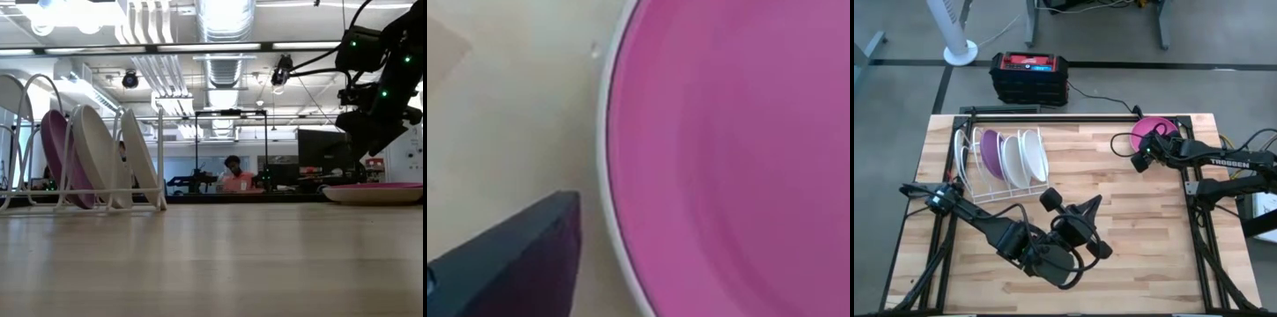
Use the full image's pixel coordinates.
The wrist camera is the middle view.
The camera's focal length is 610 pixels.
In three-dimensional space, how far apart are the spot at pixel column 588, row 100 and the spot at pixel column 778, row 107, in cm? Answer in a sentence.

The spot at pixel column 778, row 107 lies at a distance from the spot at pixel column 588, row 100 of about 6.3 cm.

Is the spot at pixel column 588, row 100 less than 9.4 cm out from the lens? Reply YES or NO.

NO.

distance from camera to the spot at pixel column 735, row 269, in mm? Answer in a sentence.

The depth of the spot at pixel column 735, row 269 is 182 mm.

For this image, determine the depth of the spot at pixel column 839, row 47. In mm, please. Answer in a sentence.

The distance from the camera to the spot at pixel column 839, row 47 is 207 mm.

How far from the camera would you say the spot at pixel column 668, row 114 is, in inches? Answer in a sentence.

From the lens, the spot at pixel column 668, row 114 is about 7.3 in away.

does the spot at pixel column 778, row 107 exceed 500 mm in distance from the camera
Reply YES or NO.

NO.

